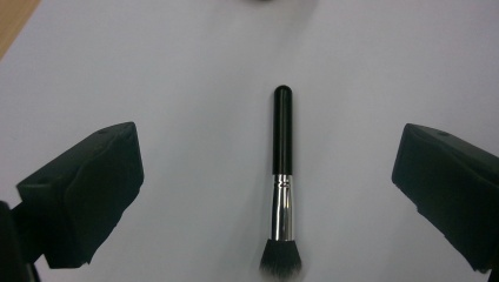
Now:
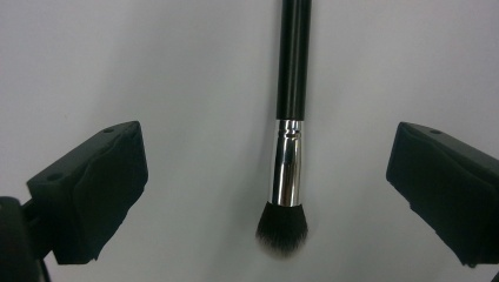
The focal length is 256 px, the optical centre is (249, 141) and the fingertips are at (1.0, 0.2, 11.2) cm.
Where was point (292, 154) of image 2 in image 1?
[285, 200]
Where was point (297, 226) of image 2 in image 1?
[291, 256]
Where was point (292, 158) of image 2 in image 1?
[286, 203]
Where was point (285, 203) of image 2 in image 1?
[281, 239]
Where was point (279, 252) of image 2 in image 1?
[277, 278]
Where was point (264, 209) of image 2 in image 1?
[265, 245]
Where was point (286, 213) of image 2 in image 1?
[282, 245]
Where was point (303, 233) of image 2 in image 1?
[296, 264]
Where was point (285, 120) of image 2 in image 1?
[278, 175]
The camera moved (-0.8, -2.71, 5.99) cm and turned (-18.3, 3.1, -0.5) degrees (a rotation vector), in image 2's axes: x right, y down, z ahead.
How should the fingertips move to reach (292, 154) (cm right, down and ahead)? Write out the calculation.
In image 1: (285, 200)
Lens distortion: small
Corrected for the turn = (285, 200) rotated by (18.3, -3.1, 0.5) degrees = (270, 117)
Disparity in y = 117 − 154 = -37 px
Pixels from centre = 117 − 141 = -24 px
Depth = (focal length × move down − pixels from centre × move ahead) / disparity = (256 × (-2.71) − (-24) × 5.99) / (-37) = (-693.76 − (-143.76)) / (-37) = -550 / (-37) = 14.9 cm
Right of the camera = (x − centre x) × depth / focal length = (292 − 249) × 14.9 / 256 = 2.5 cm
Down from the camera = (y − centre y) × depth / focal length = (154 − 141) × 14.9 / 256 = 0.8 cm
From the fingertips = (right, down, depth) − fingertips = (2.5, 0.8, 14.9) − (1.0, 0.2, 11.2) = (1.5, 0.6, 3.7) cm
Would closing now pinch that exact spot? no
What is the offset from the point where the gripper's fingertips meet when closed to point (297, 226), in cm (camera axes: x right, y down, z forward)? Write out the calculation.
In image 1: (291, 256)
Lens distortion: small
Corrected for the turn = (291, 256) rotated by (18.3, -3.1, 0.5) degrees = (273, 167)
Disparity in y = 167 − 226 = -59 px
Pixels from centre = 167 − 141 = 26 px
Depth = (focal length × move down − pixels from centre × move ahead) / disparity = (256 × (-2.71) − 26 × 5.99) / (-59) = (-693.76 − 155.74) / (-59) = -849.5 / (-59) = 14.4 cm
Right of the camera = (x − centre x) × depth / focal length = (297 − 249) × 14.4 / 256 = 2.7 cm
Down from the camera = (y − centre y) × depth / focal length = (226 − 141) × 14.4 / 256 = 4.8 cm
From the fingertips = (right, down, depth) − fingertips = (2.7, 4.8, 14.4) − (1.0, 0.2, 11.2) = (1.7, 4.6, 3.2) cm
Would closing now pinch that exact spot? no
